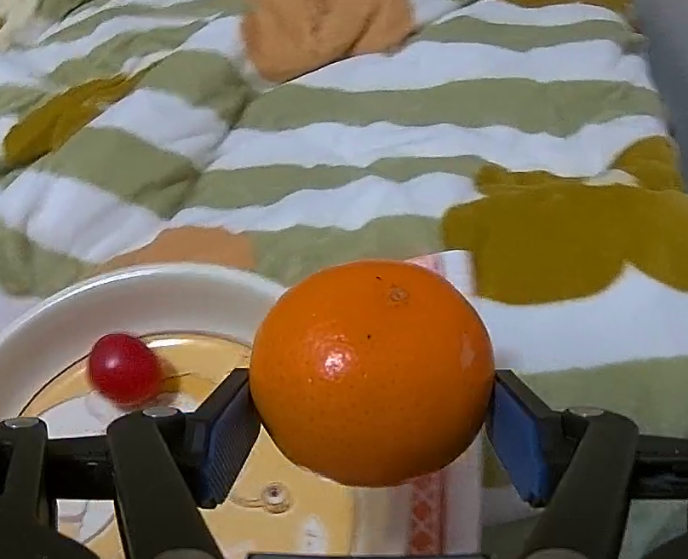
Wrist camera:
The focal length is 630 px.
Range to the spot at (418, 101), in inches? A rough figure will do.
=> 27in
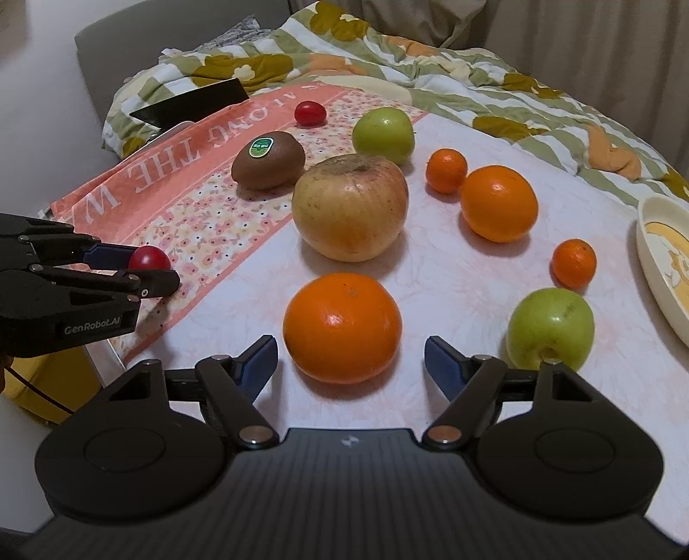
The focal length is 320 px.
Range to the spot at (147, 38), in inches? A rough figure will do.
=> 32in
